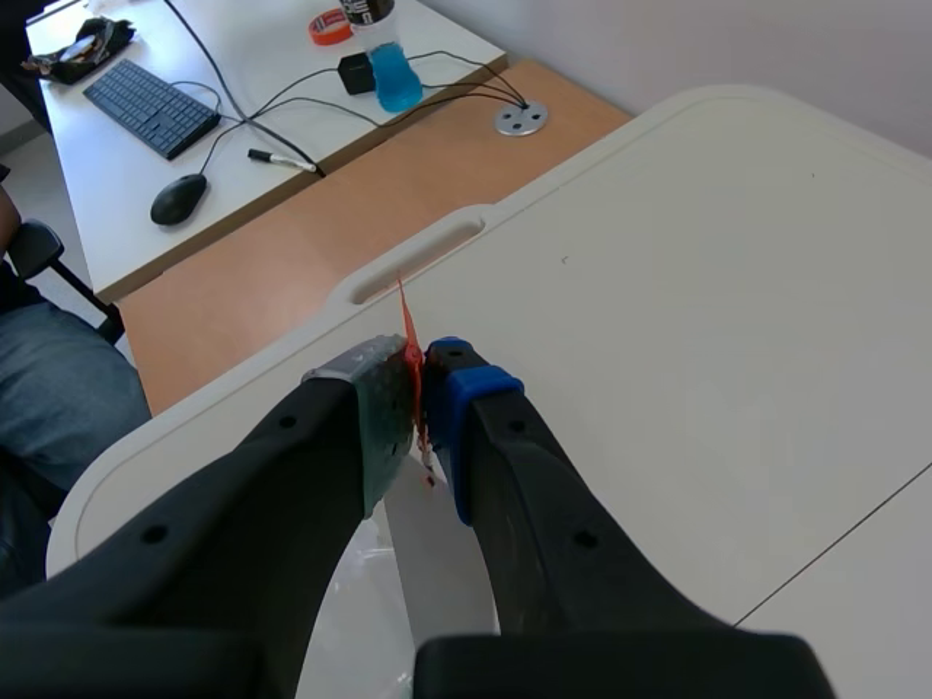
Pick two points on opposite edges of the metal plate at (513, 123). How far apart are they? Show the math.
Actual span ≈ 7.4 cm
Edge pixels: (495, 125), (548, 113)
Span in the image = √((548 − 495)² + (125 − 113)²) = 54 px
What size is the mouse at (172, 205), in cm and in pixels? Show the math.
Actual span ≈ 10.1 cm
Edge pixels: (156, 222), (203, 175)
Span in the image = √((203 − 156)² + (222 − 175)²) = 66 px
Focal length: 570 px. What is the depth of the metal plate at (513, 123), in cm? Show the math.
Depth = focal length × actual span / span in the image = 570 × 7.4 / 54 = 78.1 cm
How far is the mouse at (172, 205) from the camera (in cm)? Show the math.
Depth = focal length × actual span / span in the image = 570 × 10.1 / 66 = 87.2 cm
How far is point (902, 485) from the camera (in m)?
0.236
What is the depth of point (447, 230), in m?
0.394
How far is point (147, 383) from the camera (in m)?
0.680
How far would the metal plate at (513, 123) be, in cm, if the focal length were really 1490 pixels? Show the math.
Depth = focal length × actual span / span in the image = 1490 × 7.4 / 54 = 204.2 cm
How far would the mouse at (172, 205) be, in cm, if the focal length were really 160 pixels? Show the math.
Depth = focal length × actual span / span in the image = 160 × 10.1 / 66 = 24.5 cm
